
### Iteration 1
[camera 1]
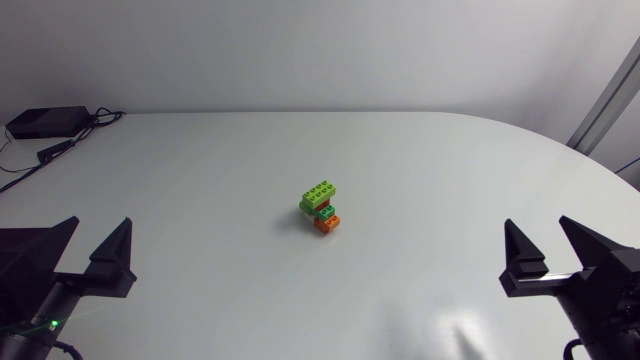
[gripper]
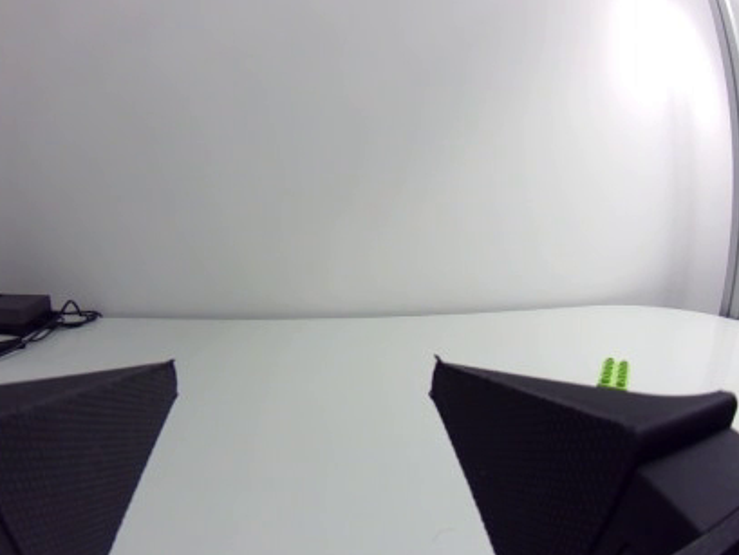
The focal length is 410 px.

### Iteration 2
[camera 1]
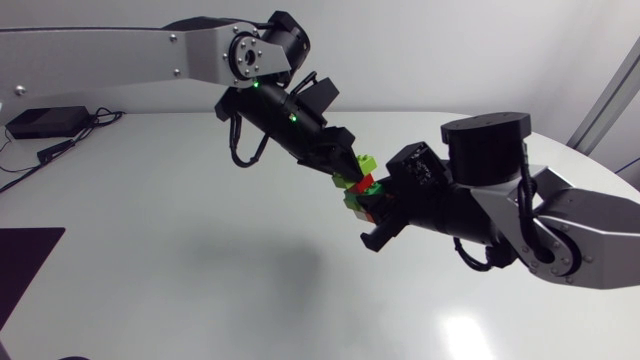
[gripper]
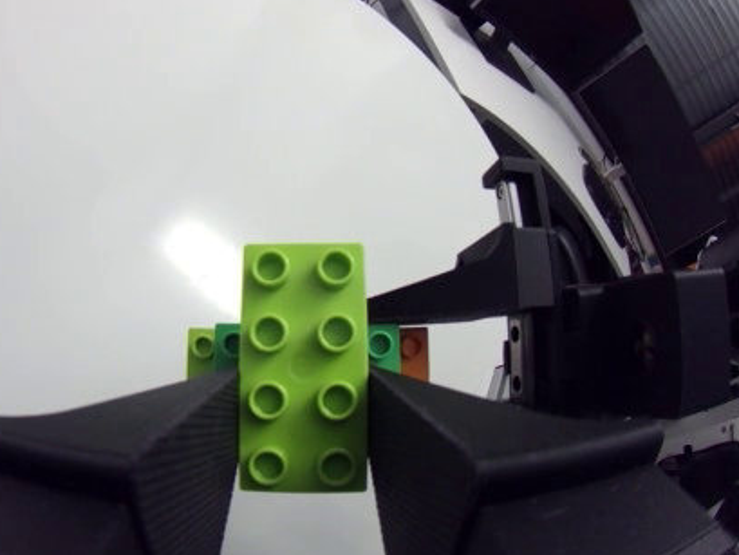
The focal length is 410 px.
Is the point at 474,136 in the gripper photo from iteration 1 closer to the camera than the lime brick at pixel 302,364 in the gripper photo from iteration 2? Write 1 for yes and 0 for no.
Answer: 0
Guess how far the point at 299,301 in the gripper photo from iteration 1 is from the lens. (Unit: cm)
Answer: 79.2
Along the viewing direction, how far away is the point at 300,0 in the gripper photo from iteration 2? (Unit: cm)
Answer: 56.3
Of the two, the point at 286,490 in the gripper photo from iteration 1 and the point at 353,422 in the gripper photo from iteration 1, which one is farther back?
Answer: point at 353,422 in the gripper photo from iteration 1
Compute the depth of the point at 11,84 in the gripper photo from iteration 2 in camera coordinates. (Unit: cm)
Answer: 22.8
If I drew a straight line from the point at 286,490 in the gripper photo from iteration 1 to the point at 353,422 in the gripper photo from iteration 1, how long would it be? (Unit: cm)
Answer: 13.4
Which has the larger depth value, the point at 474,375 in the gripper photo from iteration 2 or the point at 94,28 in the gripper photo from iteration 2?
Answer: point at 474,375 in the gripper photo from iteration 2
